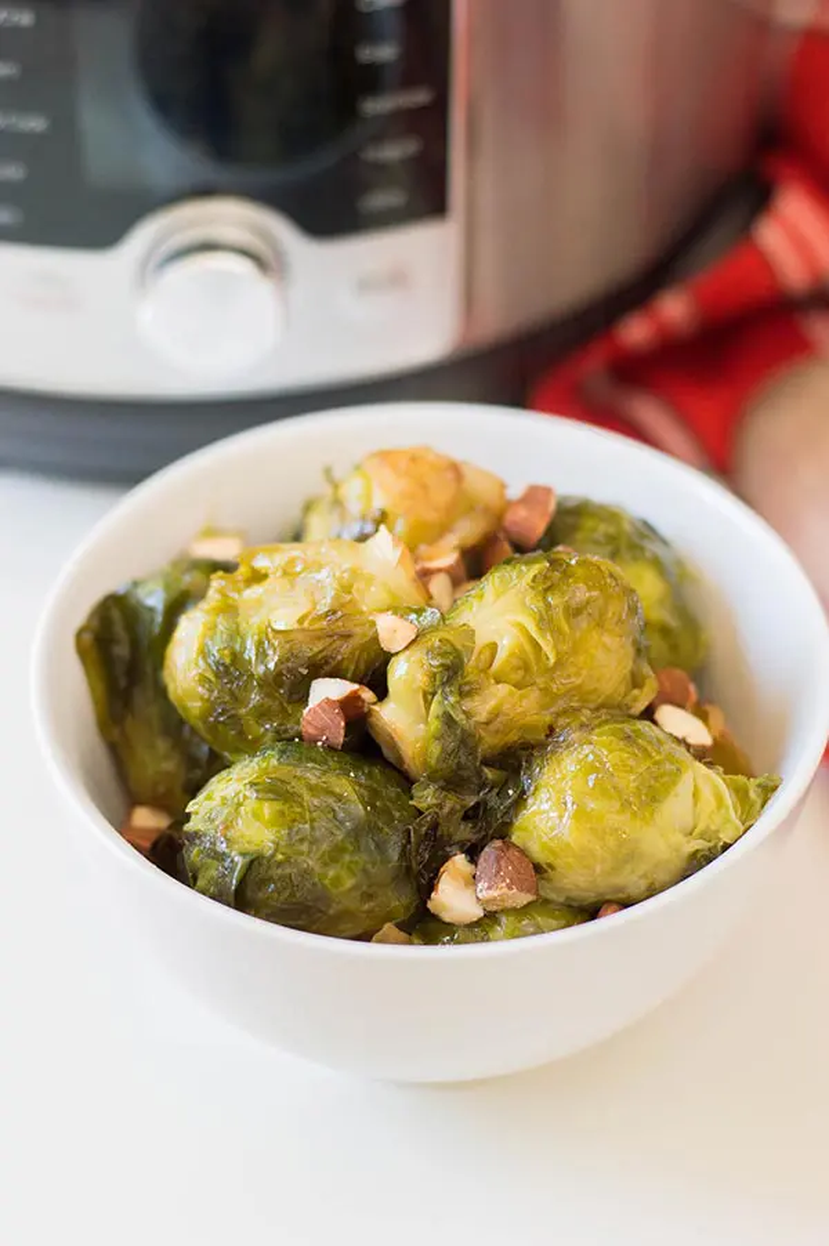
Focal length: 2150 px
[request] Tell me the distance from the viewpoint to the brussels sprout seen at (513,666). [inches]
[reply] The camera is separated from the brussels sprout seen at (513,666) by 11.9 inches.
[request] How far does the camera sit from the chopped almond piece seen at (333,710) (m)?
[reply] In this image, the depth of the chopped almond piece seen at (333,710) is roughly 0.302 meters.
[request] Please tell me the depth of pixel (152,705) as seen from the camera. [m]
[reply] Pixel (152,705) sits 0.331 meters from the camera.
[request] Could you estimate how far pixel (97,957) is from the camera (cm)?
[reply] In camera coordinates, pixel (97,957) has a depth of 33.8 centimeters.
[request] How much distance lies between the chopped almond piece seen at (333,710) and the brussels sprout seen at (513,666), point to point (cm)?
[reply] In the real scene, the chopped almond piece seen at (333,710) and the brussels sprout seen at (513,666) are separated by 2.6 centimeters, point to point.
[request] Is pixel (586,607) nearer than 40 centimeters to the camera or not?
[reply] yes
